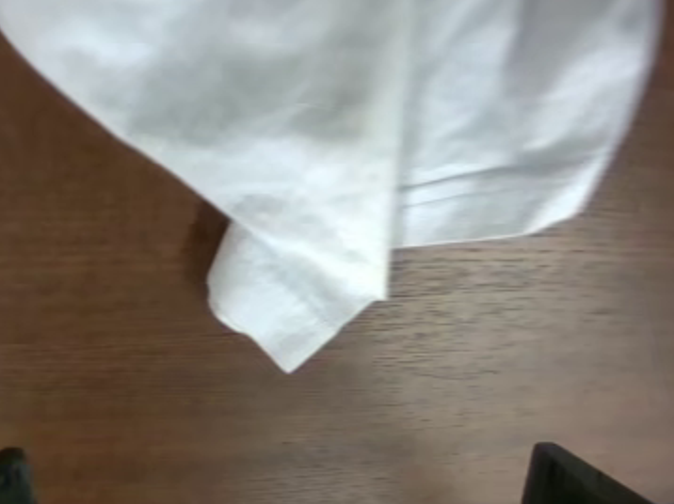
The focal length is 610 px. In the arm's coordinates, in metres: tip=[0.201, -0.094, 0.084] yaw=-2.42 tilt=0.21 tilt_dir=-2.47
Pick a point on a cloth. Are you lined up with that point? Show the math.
Cloth: at (371, 74)
Where the gripper would land: (213, 232)
Offset right in the image ≈ 0.045 m
Offset up in the image ≈ 0.045 m
Image right, in the arm's axes = (cos(yaw), sin(yaw)) = (cos(-2.42), sin(-2.42)) = (-0.751, -0.661)
Image up, in the arm's axes = (-sin(yaw), cos(yaw)) = (0.661, -0.751)
Move = offset right × image right + offset up × image up = 0.045 × (-0.751, -0.661) + 0.045 × (0.661, -0.751) = (-0.004, -0.064) m
Target = tip + move = (0.201, -0.094) + (-0.004, -0.064) = (0.197, -0.158) m
Length of the move = √((-0.004)² + (-0.064)²) = 0.064 m
Lined up (within 0.02 m)? 0.064 ≥ 0.02, so no
